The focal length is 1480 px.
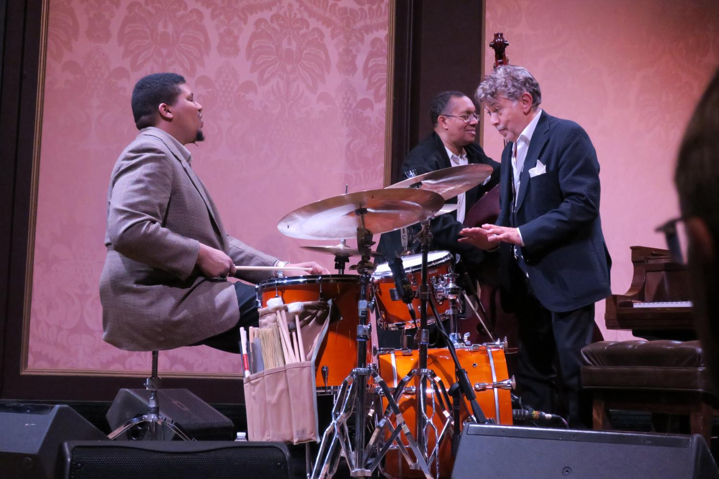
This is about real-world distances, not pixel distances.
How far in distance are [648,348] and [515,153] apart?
1086mm

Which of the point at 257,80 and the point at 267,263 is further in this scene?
the point at 257,80

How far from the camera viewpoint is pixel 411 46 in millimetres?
9117

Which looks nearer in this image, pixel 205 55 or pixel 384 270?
pixel 384 270

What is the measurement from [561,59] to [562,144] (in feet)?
12.4

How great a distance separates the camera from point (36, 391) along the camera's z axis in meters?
8.34

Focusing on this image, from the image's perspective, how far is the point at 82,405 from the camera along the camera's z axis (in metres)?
8.27

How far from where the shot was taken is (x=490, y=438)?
11.0 feet

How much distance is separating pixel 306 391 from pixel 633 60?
19.1ft

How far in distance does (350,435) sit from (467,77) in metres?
2.38

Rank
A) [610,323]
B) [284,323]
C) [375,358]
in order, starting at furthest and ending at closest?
[610,323]
[375,358]
[284,323]

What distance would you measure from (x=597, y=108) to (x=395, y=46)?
1490 millimetres

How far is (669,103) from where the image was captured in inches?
392

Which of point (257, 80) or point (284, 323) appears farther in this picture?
point (257, 80)

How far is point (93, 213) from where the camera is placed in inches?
341

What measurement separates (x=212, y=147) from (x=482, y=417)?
4.37m

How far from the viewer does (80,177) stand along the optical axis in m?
8.66

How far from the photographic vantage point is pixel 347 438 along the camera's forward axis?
4.70 meters

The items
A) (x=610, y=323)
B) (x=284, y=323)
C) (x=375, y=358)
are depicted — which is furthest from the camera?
(x=610, y=323)

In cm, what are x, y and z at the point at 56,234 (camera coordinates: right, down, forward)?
(-176, -3, 861)

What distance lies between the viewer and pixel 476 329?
6902 mm

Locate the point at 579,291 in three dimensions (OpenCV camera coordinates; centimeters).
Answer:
(86, 20, 584)

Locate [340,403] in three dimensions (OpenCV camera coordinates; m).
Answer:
(-0.06, 0.53, 4.79)
